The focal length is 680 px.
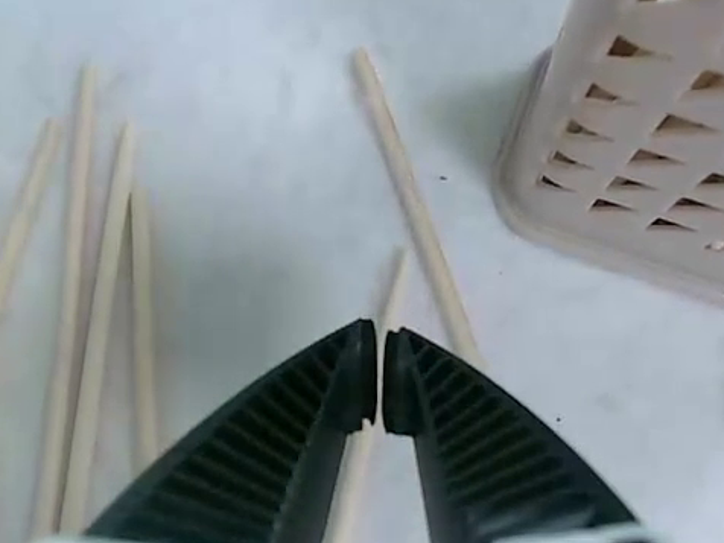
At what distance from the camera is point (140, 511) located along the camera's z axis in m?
0.089

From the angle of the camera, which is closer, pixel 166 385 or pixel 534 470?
pixel 534 470

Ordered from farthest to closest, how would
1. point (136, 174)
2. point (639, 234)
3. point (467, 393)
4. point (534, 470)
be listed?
point (136, 174) > point (639, 234) > point (467, 393) > point (534, 470)

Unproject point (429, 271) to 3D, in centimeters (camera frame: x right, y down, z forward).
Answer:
(2.1, 0.0, 21.4)

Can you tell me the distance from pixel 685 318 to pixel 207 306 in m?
0.147

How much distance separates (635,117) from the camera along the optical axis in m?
0.142

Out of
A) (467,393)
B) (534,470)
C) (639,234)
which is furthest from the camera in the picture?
(639,234)

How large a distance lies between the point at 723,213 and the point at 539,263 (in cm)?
6.1

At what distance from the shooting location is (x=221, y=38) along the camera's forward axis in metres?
0.245

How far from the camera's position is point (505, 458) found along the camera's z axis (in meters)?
0.095

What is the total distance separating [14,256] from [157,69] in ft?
0.253

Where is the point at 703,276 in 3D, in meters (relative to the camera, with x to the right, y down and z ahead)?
(0.105, 0.001, 0.203)

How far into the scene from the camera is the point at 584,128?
154 millimetres

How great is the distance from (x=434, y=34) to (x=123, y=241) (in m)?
0.126

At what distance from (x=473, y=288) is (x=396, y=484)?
6.3cm

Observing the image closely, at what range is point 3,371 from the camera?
0.210 metres

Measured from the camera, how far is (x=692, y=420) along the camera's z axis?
196 millimetres

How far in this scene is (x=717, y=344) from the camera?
0.665 ft

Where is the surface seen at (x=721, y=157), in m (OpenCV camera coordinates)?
(0.078, -0.025, 0.142)

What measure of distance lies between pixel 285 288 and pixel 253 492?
0.410 ft

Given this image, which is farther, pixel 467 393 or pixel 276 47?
pixel 276 47

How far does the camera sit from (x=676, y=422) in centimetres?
19.6
